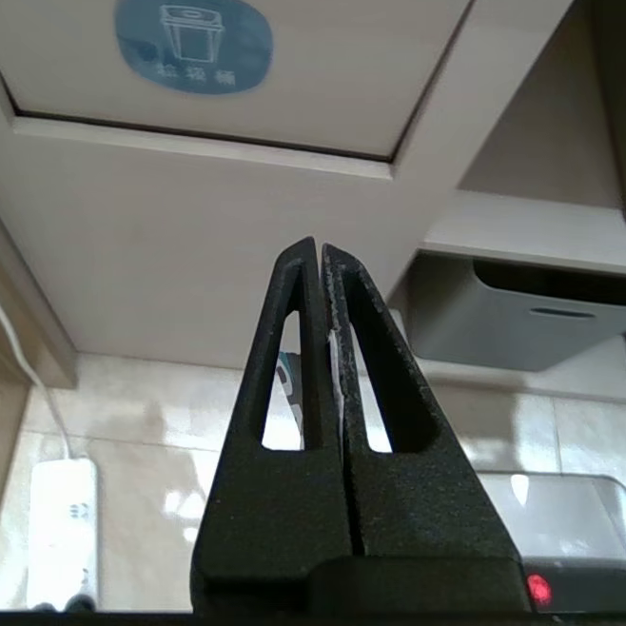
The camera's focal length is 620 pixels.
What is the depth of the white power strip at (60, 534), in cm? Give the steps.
Real size ≈ 9.0 cm
Endpoints: (28, 534), (97, 534)
Apparent size = 97 − 28 = 69 px
Distance from the camera = focal length × real size ÷ apparent size = 620 × 9.0 ÷ 69 = 80.9 cm
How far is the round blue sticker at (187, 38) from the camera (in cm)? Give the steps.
Real size ≈ 9.7 cm
Endpoints: (115, 27), (271, 51)
Apparent size = √((271 − 115)² + (51 − 27)²) = 158 px
Distance from the camera = focal length × real size ÷ apparent size = 620 × 9.7 ÷ 158 = 38.1 cm
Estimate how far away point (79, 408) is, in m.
0.93
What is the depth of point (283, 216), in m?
0.55
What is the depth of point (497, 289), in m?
0.77
